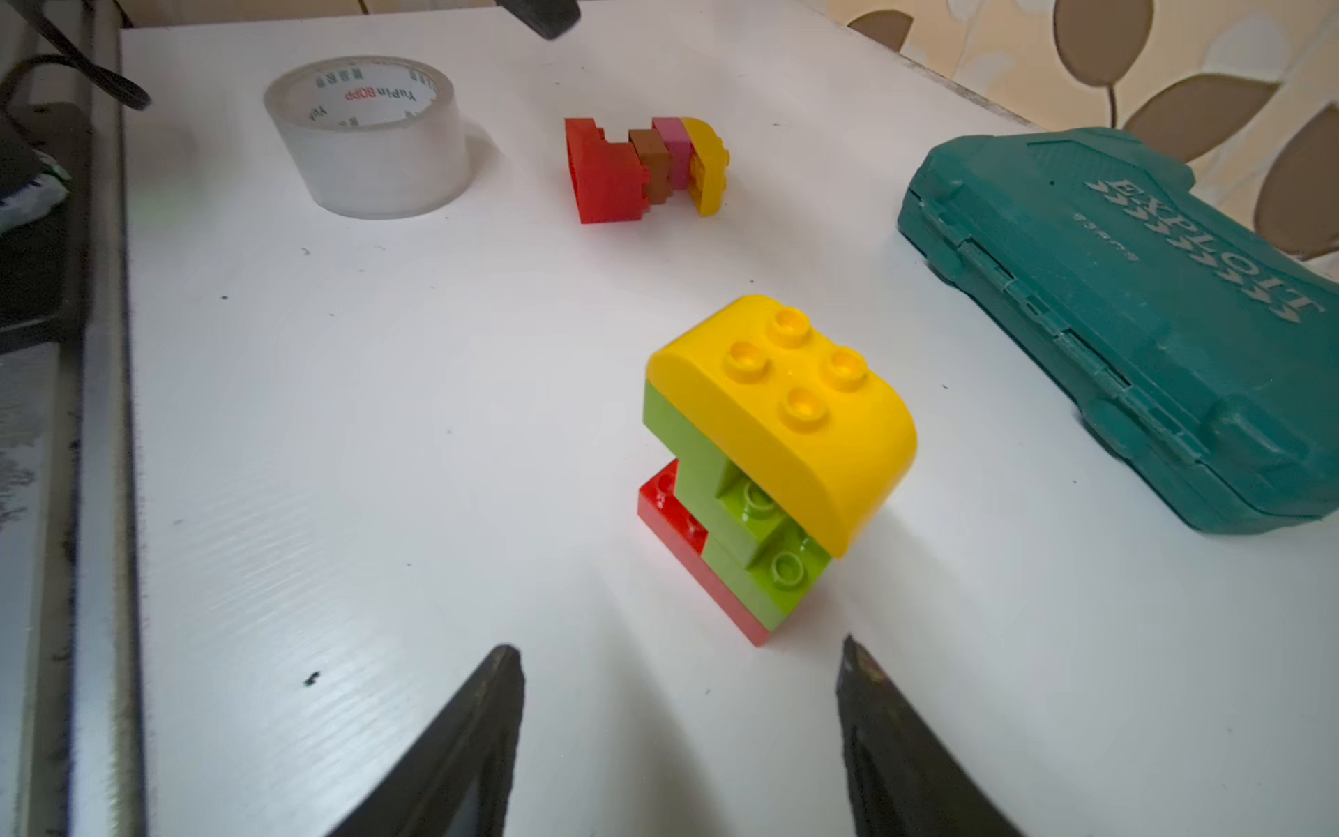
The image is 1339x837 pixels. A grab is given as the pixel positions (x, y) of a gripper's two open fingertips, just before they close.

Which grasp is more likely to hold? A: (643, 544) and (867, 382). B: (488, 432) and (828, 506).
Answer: A

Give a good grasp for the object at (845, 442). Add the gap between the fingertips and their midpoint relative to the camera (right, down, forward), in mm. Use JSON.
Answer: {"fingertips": [[634, 356], [911, 569]], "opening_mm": 90, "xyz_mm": [20, 10, 126]}

